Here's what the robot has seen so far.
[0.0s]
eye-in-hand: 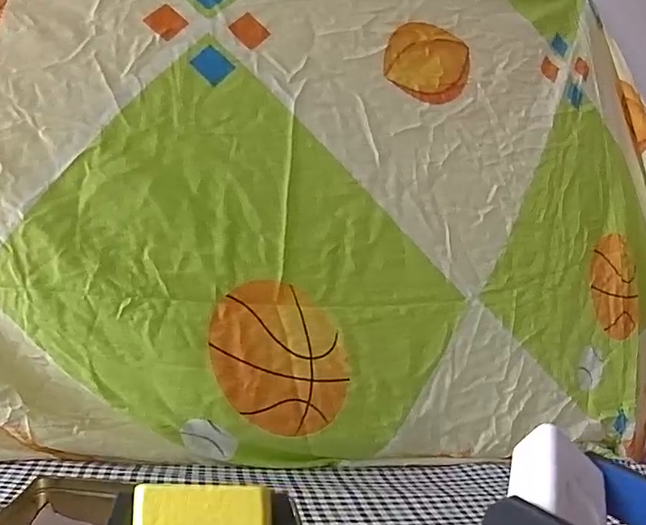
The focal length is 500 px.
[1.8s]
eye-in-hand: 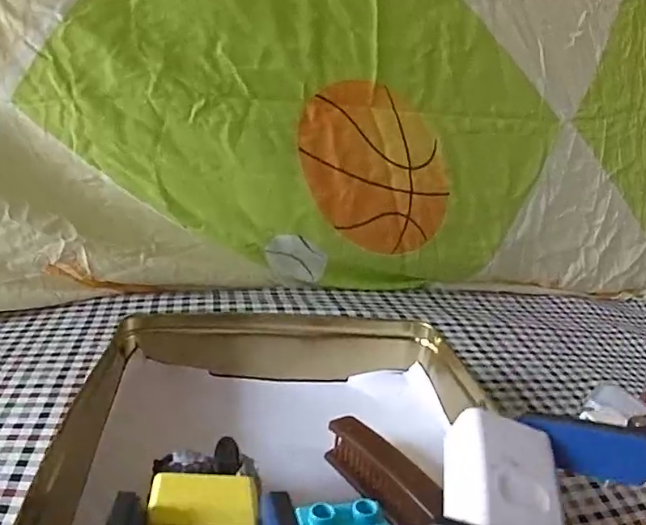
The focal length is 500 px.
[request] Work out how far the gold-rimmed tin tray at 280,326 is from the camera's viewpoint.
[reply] 30.6 cm
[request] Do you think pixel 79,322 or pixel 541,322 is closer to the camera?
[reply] pixel 79,322
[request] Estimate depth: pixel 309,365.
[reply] 31.3 cm
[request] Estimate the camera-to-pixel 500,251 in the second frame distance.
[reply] 51.6 cm
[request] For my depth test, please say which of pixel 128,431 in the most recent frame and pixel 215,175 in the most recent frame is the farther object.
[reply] pixel 215,175 in the most recent frame
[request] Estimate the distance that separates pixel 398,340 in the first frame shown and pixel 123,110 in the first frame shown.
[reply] 37.7 cm
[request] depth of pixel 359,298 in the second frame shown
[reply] 48.5 cm
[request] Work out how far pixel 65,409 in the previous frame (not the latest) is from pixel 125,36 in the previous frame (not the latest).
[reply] 40.3 cm
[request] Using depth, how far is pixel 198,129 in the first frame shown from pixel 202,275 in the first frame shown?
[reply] 15.0 cm
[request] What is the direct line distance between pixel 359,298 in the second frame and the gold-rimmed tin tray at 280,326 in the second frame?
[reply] 18.9 cm
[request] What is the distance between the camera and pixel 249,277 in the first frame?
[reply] 48.9 cm
